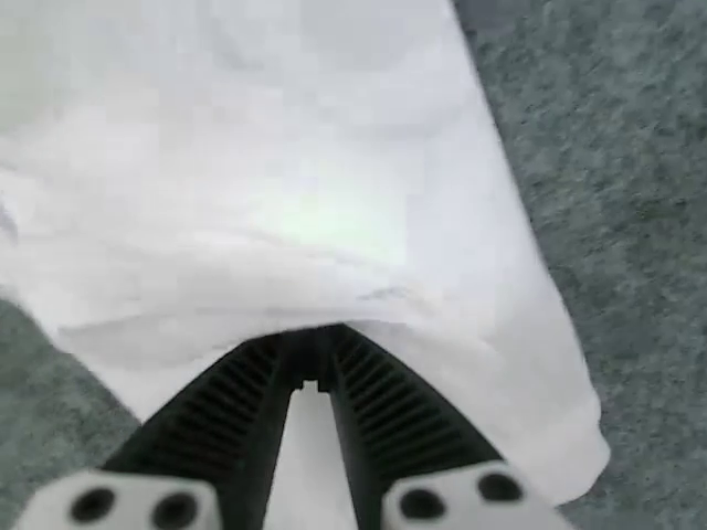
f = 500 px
> Say the depth of the white shirt near 277,166. Use a full sentence.
The estimated depth of the white shirt near 277,166 from the camera is 5.1 inches.
> Say the depth of the spot at 158,394. Use a full sentence.
The estimated depth of the spot at 158,394 from the camera is 6.0 inches.
> Say the depth of the spot at 447,361. Use a full sentence.
The estimated depth of the spot at 447,361 from the camera is 6.0 inches.
> Say the depth of the spot at 436,39. Use a full sentence.
The estimated depth of the spot at 436,39 from the camera is 4.8 inches.
